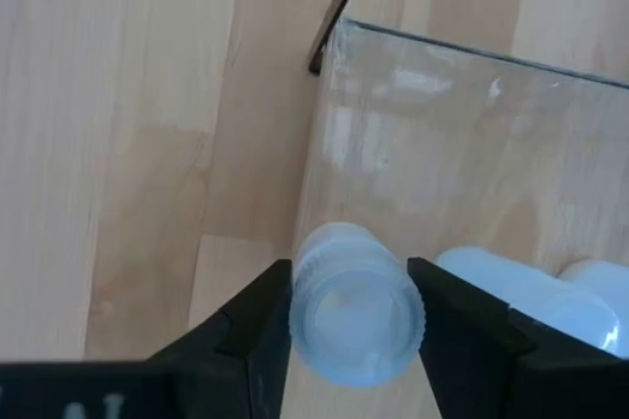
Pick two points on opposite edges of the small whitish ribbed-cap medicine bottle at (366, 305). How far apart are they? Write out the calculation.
True size ~ 3.1 cm
Opposite edges: (291, 299), (424, 311)
Size in the image = sqrt((424 - 291)**2 + (311 - 299)**2) = 134 px
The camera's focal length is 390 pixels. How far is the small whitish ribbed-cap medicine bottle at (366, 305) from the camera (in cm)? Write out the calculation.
Depth = focal length * true size / size in the image = 390 * 3.1 / 134 = 9.0 cm
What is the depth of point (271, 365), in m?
0.078
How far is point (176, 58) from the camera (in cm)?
18.1
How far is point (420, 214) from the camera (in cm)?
15.7
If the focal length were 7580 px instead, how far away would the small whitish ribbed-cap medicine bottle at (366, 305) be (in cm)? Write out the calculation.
Depth = focal length * true size / size in the image = 7580 * 3.1 / 134 = 175.4 cm
